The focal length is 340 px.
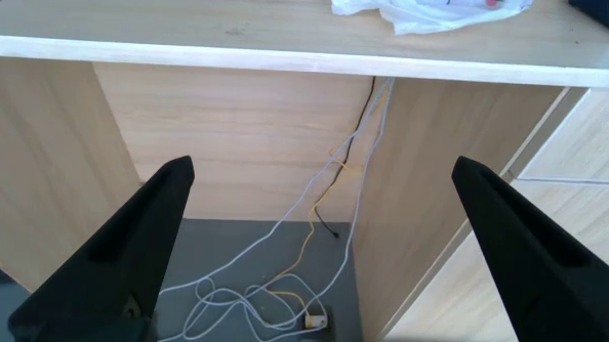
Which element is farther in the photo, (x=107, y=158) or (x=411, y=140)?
(x=107, y=158)

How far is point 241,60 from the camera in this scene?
0.30m

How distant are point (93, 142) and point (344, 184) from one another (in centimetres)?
75.1

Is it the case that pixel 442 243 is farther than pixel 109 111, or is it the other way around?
pixel 109 111

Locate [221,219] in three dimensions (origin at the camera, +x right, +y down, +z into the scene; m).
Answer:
(-0.317, 0.192, 1.331)

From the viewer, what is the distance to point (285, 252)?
125.1 cm

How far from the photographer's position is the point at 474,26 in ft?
1.19

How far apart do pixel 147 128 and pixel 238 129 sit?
26.6 centimetres

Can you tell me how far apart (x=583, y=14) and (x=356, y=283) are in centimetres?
98.1

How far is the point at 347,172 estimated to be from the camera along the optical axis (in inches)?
44.66

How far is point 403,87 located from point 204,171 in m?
0.68

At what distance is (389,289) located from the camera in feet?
2.81

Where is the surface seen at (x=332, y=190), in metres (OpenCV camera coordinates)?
(0.101, 0.073, 1.206)

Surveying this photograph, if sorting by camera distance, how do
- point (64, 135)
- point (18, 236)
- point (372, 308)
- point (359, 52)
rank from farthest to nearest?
1. point (372, 308)
2. point (64, 135)
3. point (18, 236)
4. point (359, 52)

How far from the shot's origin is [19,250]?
2.188 feet

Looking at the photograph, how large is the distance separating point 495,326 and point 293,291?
1.982 ft

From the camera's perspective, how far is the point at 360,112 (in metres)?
0.97

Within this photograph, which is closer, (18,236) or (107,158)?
(18,236)

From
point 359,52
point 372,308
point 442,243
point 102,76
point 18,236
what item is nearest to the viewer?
point 359,52

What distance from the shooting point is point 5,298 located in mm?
1076

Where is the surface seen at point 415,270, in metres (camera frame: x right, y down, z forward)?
(0.230, 0.207, 0.705)

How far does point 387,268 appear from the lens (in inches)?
34.70

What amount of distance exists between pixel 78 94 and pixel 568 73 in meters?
0.93
